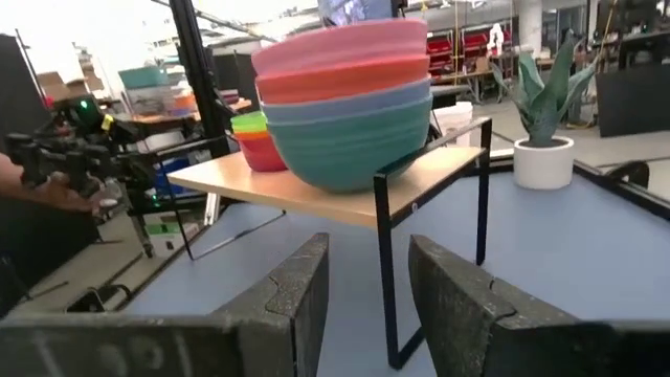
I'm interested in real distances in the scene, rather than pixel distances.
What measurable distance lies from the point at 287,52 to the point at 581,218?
489 millimetres

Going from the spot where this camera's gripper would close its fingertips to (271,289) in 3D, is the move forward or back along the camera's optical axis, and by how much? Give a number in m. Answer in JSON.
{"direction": "back", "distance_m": 0.041}

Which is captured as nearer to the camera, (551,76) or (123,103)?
(551,76)

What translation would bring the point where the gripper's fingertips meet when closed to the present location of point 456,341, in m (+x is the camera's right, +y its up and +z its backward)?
(0.015, -0.014, 0.038)

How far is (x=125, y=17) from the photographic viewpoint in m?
3.07

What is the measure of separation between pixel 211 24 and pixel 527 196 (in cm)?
430.2

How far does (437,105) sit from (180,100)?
176.5 cm

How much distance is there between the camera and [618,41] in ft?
12.15

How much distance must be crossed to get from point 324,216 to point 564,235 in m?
0.37

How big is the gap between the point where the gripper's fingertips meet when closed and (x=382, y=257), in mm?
151

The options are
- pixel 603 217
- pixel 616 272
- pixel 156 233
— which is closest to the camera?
pixel 616 272

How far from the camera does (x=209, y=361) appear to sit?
3.5cm

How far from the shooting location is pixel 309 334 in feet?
0.24

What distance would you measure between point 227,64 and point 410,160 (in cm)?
361.9

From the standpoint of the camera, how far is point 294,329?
0.06 meters

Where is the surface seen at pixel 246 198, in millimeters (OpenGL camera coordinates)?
(-97, -9, -364)

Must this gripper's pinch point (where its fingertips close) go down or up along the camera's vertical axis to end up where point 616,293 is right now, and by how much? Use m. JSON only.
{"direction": "down", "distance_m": 0.088}

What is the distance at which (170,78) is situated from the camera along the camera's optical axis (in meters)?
2.33

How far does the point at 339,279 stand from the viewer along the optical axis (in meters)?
0.45

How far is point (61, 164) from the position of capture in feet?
1.88

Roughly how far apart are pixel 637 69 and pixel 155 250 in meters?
4.79

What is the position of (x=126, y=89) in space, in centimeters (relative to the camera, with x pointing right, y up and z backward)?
(-141.4, 67.5, -224.9)

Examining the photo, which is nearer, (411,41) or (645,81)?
(411,41)

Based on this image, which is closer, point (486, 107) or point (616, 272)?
point (616, 272)

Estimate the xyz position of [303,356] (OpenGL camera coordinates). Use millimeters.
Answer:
(-7, -34, -69)

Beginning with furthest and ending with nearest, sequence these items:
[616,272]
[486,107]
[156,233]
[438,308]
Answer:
[486,107], [156,233], [616,272], [438,308]

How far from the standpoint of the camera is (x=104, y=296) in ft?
1.45
